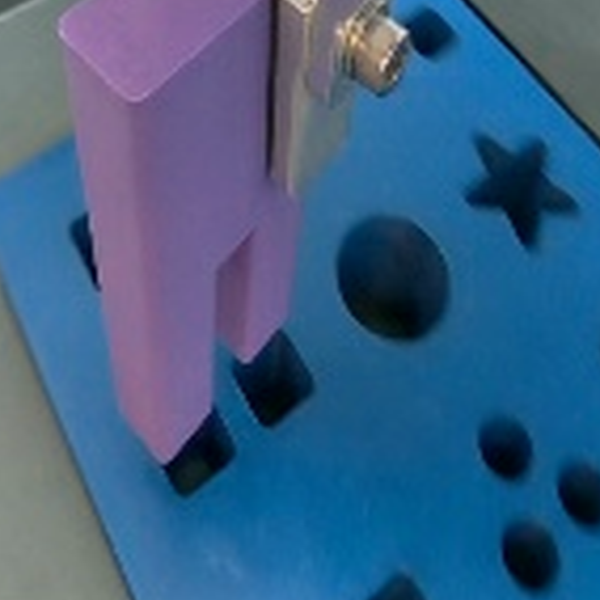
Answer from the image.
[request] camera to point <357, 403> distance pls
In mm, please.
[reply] The depth is 230 millimeters.
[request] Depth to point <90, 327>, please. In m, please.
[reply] 0.23 meters or so.
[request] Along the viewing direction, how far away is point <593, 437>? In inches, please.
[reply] Depth: 9 inches.
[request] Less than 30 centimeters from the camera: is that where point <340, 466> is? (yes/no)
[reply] yes
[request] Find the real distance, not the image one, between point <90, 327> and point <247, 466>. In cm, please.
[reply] Roughly 7 centimeters in a straight line.
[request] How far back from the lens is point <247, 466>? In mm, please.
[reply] Around 217 millimeters.
